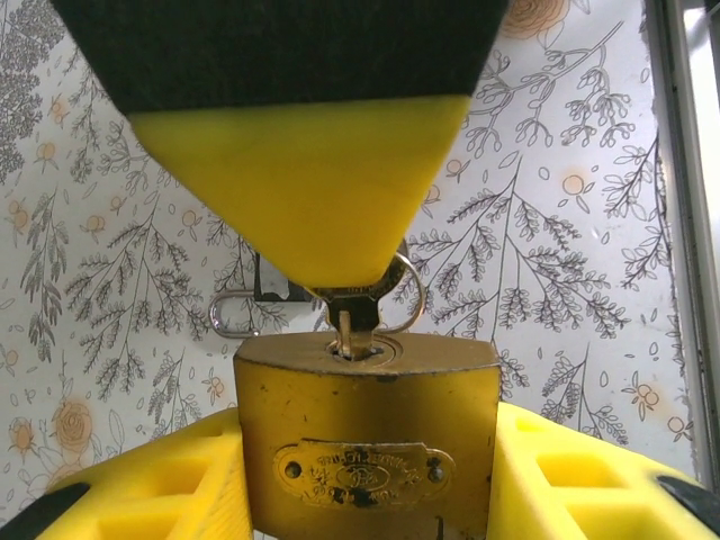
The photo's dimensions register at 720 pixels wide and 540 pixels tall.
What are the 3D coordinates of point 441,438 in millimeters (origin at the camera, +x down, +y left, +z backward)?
(28, -13, -73)

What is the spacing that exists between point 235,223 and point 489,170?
0.176 m

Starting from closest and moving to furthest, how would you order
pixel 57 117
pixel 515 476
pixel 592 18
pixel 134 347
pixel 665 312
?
pixel 515 476, pixel 665 312, pixel 592 18, pixel 134 347, pixel 57 117

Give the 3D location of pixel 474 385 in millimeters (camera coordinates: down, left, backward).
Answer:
(19, -19, -73)

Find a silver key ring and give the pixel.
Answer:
(414, 294)

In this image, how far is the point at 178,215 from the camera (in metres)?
0.253

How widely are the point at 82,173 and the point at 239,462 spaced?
0.901 ft

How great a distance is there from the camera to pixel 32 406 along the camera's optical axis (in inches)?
10.35

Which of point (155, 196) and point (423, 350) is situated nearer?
point (423, 350)

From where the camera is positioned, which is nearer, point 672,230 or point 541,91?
point 672,230

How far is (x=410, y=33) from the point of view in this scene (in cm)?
3.9

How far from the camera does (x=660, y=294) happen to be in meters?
0.184

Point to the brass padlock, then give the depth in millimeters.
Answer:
(366,395), 73 millimeters

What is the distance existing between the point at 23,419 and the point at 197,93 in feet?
1.020

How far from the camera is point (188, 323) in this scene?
0.242 metres

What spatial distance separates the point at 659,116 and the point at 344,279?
19.5cm

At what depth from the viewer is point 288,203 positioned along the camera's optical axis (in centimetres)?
5.2

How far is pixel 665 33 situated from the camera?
197 mm

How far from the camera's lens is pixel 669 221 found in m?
0.186
